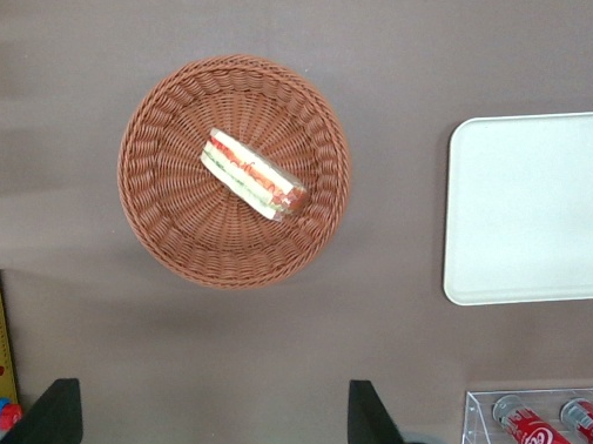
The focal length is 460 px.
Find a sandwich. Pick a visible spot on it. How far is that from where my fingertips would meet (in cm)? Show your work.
Where the fingertips would meet: pixel (218, 386), depth ~ 16.3 cm
Sandwich: pixel (254, 174), depth ~ 52.5 cm
Forward = object depth - fingertip depth = 52.5 - 16.3 = 36.2 cm
Right of the fingertips ~ 1.5 cm
Down from the fingertips ~ -12.9 cm
Distance = sqrt(forward**2 + right**2 + down**2) = sqrt(36.2**2 + 1.5**2 + (-12.9)**2) = 38.5 cm
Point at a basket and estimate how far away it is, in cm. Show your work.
Location: (167, 204)
Edges: (151, 90), (317, 255)
Apparent span = sqrt((317 - 151)**2 + (255 - 90)**2) = 234 px
Real span ~ 29.2 cm
Depth = focal length * real span / apparent span = 460 * 29.2 / 234 = 57.4 cm
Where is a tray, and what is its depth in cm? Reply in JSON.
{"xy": [537, 204], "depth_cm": 63.5}
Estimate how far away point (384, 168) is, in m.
0.626
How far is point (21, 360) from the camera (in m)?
0.692
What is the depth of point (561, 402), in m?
0.704
